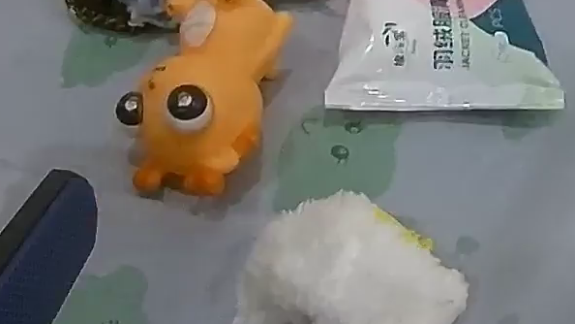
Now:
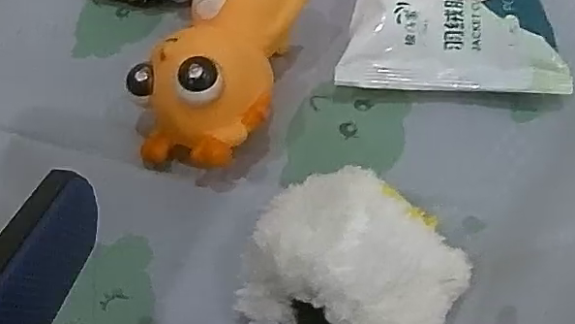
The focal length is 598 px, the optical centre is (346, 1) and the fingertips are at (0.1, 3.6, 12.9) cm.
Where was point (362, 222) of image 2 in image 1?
[356, 248]
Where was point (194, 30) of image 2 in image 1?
[181, 58]
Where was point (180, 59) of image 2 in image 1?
[169, 88]
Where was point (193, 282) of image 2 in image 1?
[189, 311]
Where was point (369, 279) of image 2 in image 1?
[365, 305]
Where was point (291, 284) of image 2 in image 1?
[288, 311]
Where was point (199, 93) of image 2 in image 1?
[190, 121]
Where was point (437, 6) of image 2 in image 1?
[425, 25]
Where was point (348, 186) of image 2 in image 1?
[341, 212]
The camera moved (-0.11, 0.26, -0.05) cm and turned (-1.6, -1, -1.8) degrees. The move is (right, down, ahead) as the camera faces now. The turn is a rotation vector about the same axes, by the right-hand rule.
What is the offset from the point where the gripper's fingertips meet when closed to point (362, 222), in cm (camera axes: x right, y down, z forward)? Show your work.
In image 1: (356, 248)
Lens distortion: too large to triangulate
Depth ≈ 16.0 cm
Right of the camera ≈ 0.4 cm
Down from the camera ≈ 6.2 cm
Offset = (right, down, depth) − fingertips = (0.4, 6.2, 16.0) − (0.1, 3.6, 12.9) = (0.3, 2.6, 3.1) cm
If I closed now, would that point be between the fingertips? no
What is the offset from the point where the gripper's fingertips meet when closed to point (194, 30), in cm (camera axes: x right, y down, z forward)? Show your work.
In image 1: (181, 58)
Lens distortion: small
Without the rotation = (181, 58) rotated by (1.6, 1, 1.8) degrees = (191, 36)
Disparity in y = 36 − 30 = 6 px, too small to triangulate
Depth ≈ 21.6 cm
Right of the camera = (x − centre x) × depth ÷ focal length = (194 − 346) × 21.6 ÷ 598 = -5.5 cm
Down from the camera = (y − centre y) × depth ÷ focal length = (30 − 1) × 21.6 ÷ 598 = 1.0 cm
Offset = (right, down, depth) − fingertips = (-5.5, 1.0, 21.6) − (0.1, 3.6, 12.9) = (-5.6, -2.6, 8.7) cm
If I closed now, would that point be between the fingertips? no
